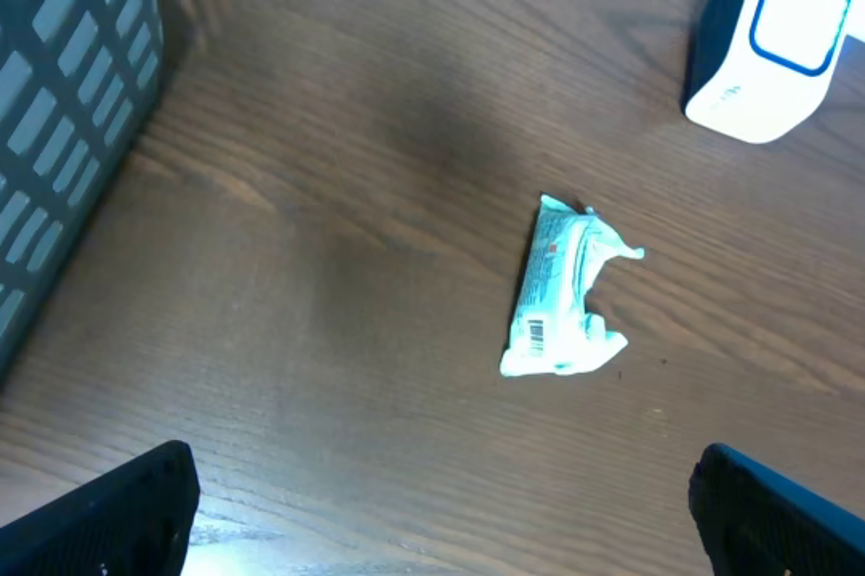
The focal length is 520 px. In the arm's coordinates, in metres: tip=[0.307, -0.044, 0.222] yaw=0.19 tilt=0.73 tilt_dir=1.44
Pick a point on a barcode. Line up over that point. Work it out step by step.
Barcode: at (535, 322)
Going straight down, the gripper lands at: (334, 428)
Error right in the image ≈ 0.122 m
Error up in the image ≈ 0.067 m
Image right, in the arm's axes = (cos(yaw), sin(yaw)) = (cos(0.19), sin(0.19)) = (0.982, 0.189)
Image up, in the arm's axes = (-sin(yaw), cos(yaw)) = (-0.189, 0.982)
Move = error right × image right + error up × image up = 0.122 × (0.982, 0.189) + 0.067 × (-0.189, 0.982) = (0.107, 0.089) m
Goal = tip + move = (0.307, -0.044) + (0.107, 0.089) = (0.414, 0.045) m
Distance to move = √(0.107² + 0.089²) = 0.139 m
Lined up before the move (within 0.02 m)? 0.139 ≥ 0.02, so no
